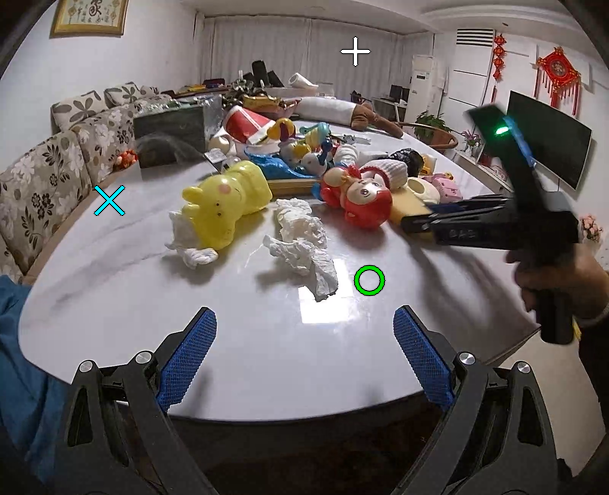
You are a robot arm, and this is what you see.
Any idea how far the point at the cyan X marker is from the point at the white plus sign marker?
528.7 cm
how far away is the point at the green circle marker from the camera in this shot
18.1 cm
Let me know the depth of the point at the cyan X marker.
24.6 cm
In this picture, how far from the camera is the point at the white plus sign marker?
349.6 cm
